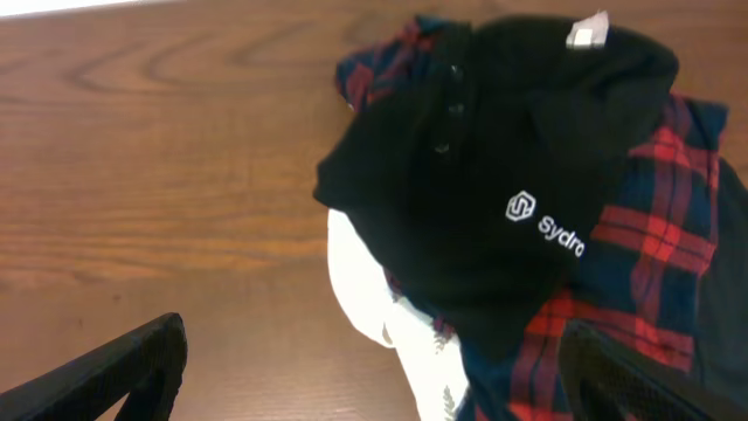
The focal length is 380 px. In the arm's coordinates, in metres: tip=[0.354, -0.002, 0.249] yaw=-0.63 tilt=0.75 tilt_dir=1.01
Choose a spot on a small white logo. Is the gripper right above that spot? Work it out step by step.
Small white logo: at (547, 225)
Going straight down, the gripper lands at: (390, 340)
Error right in the picture: about 0.114 m
Error up in the picture: about 0.078 m
Picture right, in the arm's axes = (cos(yaw), sin(yaw)) = (cos(-0.63), sin(-0.63)) = (0.808, -0.589)
Picture up, in the arm's axes = (-sin(yaw), cos(yaw)) = (0.589, 0.808)
Move = error right * picture right + error up * picture up = 0.114 * (0.808, -0.589) + 0.078 * (0.589, 0.808) = (0.138, -0.004) m
New position = tip + move = (0.354, -0.002) + (0.138, -0.004) = (0.492, -0.006) m
Distance to move = sqrt(0.138^2 + (-0.004)^2) = 0.138 m
Lined up (within 0.02 m)? 0.138 >= 0.02, so no
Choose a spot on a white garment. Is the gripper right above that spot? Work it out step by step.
White garment: at (380, 291)
Going straight down, the gripper lands at: (390, 340)
Error right in the picture: about -0.008 m
Error up in the picture: about 0.040 m
Picture right, in the arm's axes = (cos(yaw), sin(yaw)) = (cos(-0.63), sin(-0.63)) = (0.808, -0.589)
Picture up, in the arm's axes = (-sin(yaw), cos(yaw)) = (0.589, 0.808)
Move = error right * picture right + error up * picture up = -0.008 * (0.808, -0.589) + 0.040 * (0.589, 0.808) = (0.017, 0.037) m
New position = tip + move = (0.354, -0.002) + (0.017, 0.037) = (0.371, 0.035) m
Distance to move = sqrt(0.017^2 + 0.037^2) = 0.041 m
Lined up (within 0.02 m)? 0.041 >= 0.02, so no
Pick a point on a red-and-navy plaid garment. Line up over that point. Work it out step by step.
Red-and-navy plaid garment: at (653, 239)
Going straight down, the gripper lands at: (390, 340)
Error right in the picture: about 0.191 m
Error up in the picture: about 0.069 m
Picture right, in the arm's axes = (cos(yaw), sin(yaw)) = (cos(-0.63), sin(-0.63)) = (0.808, -0.589)
Picture up, in the arm's axes = (-sin(yaw), cos(yaw)) = (0.589, 0.808)
Move = error right * picture right + error up * picture up = 0.191 * (0.808, -0.589) + 0.069 * (0.589, 0.808) = (0.195, -0.057) m
New position = tip + move = (0.354, -0.002) + (0.195, -0.057) = (0.549, -0.059) m
Distance to move = sqrt(0.195^2 + (-0.057)^2) = 0.203 m
Lined up before the move (within 0.02 m)? 0.203 >= 0.02, so no
